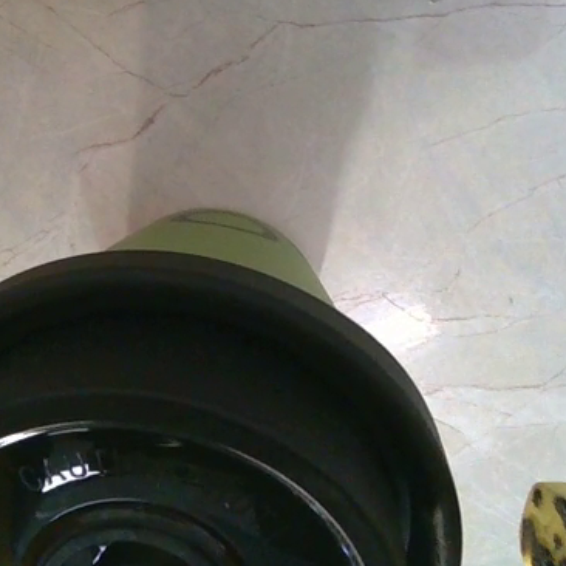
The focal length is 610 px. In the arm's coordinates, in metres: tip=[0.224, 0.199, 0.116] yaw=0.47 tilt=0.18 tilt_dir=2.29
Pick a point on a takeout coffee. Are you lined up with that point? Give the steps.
Takeout coffee: pixel (187, 376)
Going straight down, the gripper lands at: (219, 515)
Gap right in the image ≈ -0.003 m
Gap up in the image ≈ 0.028 m
Image right, in the arm's axes = (cos(yaw), sin(yaw)) = (cos(0.47), sin(0.47)) = (0.892, 0.453)
Image up, in the arm's axes = (-sin(yaw), cos(yaw)) = (-0.453, 0.892)
Move = gap right × image right + gap up × image up = -0.003 × (0.892, 0.453) + 0.028 × (-0.453, 0.892) = (-0.015, 0.024) m
Goal = tip + move = (0.224, 0.199) + (-0.015, 0.024) = (0.209, 0.223) m
Distance to move = √((-0.015)² + 0.024²) = 0.028 m
Lined up (within 0.02 m)? 0.028 ≥ 0.02, so no
